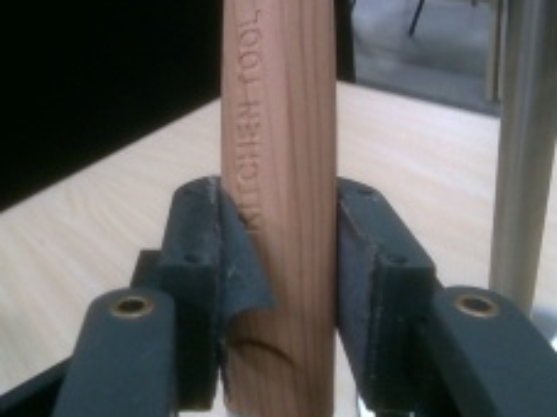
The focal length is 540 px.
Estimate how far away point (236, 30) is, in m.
0.094
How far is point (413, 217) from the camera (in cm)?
41.5
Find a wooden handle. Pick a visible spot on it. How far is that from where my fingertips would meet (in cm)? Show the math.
Where the fingertips would meet: at (264, 214), depth ≈ 11.2 cm
Wooden handle: at (280, 136), depth ≈ 9.1 cm
Forward = object depth − fingertip depth = 9.1 − 11.2 = -2.1 cm
Right of the fingertips ≈ 0.1 cm
Down from the fingertips ≈ -1.5 cm
Total distance = √(forward² + right² + down²) = √((-2.1)² + 0.1² + (-1.5)²) = 2.6 cm
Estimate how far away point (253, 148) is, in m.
0.093
